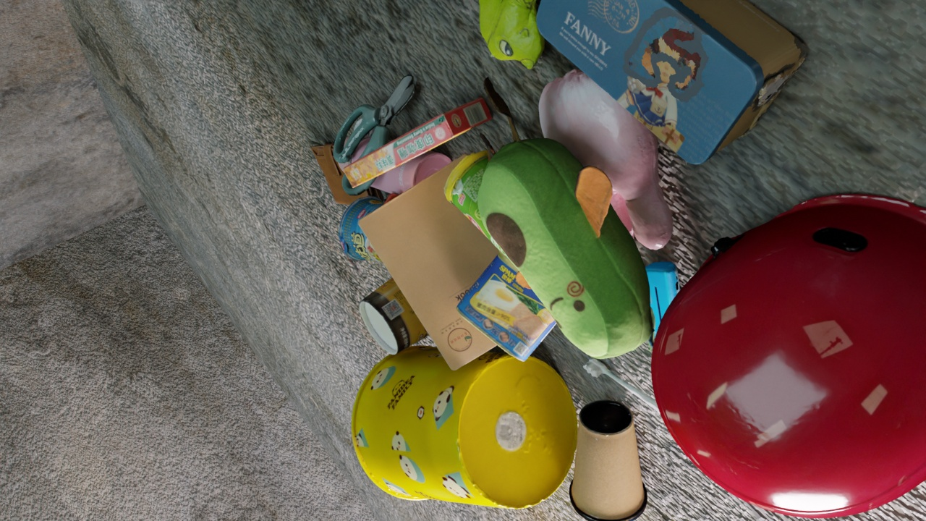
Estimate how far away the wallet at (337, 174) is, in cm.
102.4
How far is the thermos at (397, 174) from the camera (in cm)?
85.0
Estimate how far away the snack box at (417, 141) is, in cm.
70.6
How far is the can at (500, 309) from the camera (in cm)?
72.9
